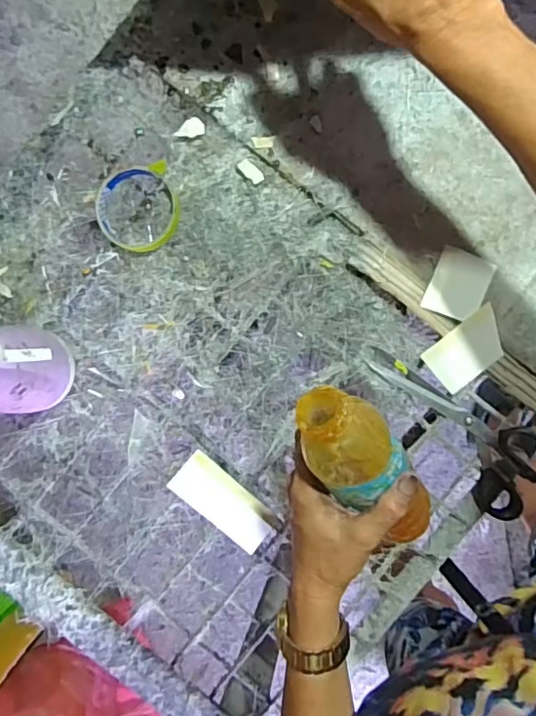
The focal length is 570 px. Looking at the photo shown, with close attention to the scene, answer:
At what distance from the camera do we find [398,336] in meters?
0.591

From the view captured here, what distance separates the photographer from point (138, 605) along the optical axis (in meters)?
0.589

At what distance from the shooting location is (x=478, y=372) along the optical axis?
0.579 m

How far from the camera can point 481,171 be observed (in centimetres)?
58.3

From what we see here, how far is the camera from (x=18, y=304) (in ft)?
1.923

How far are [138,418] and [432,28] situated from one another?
429mm

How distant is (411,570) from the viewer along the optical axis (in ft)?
1.968

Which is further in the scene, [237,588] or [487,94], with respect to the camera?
[237,588]

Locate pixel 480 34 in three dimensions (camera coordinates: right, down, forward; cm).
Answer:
(13.4, -20.4, 35.9)

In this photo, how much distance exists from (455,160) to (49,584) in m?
0.602

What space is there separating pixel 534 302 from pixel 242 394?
1.026 ft

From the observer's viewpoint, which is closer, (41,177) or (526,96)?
(526,96)

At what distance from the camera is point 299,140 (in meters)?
0.577

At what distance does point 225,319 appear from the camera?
1.961 feet

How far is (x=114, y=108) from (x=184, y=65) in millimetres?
84

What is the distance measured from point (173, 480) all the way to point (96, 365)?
0.144 m

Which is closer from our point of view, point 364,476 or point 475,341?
point 364,476

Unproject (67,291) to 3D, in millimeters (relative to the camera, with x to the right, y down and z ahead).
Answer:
(-208, -69, 592)

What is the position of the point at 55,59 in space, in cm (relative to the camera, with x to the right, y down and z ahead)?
(-49.7, -69.7, 132.7)

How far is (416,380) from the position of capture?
59.1cm

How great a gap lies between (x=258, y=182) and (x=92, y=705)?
4.028 feet
